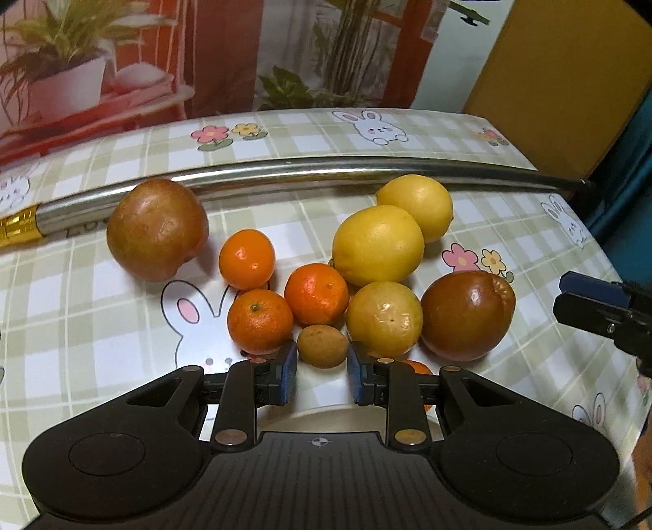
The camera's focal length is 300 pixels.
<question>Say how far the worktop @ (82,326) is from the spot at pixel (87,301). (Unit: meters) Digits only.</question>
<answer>0.019</answer>
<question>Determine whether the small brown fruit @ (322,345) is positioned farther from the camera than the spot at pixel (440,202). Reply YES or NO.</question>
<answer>NO</answer>
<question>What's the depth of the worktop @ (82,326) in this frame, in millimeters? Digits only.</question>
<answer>157</answer>
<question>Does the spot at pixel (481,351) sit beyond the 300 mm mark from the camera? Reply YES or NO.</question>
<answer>NO</answer>
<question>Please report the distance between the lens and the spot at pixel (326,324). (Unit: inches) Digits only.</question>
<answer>7.0</answer>
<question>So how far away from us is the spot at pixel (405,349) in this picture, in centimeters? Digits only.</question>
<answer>16.8</answer>
